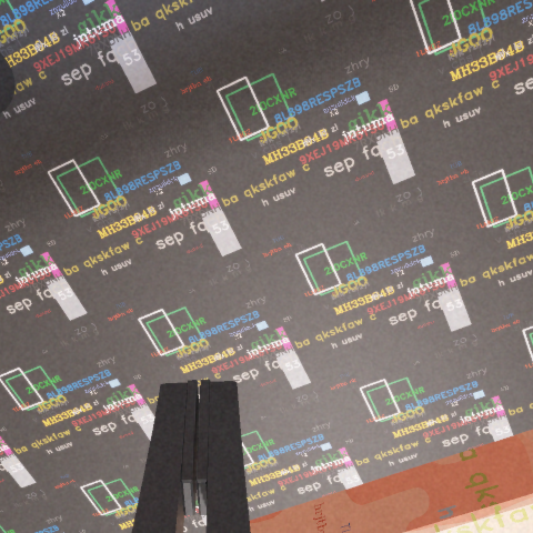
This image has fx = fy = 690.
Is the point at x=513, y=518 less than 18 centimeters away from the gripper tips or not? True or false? true
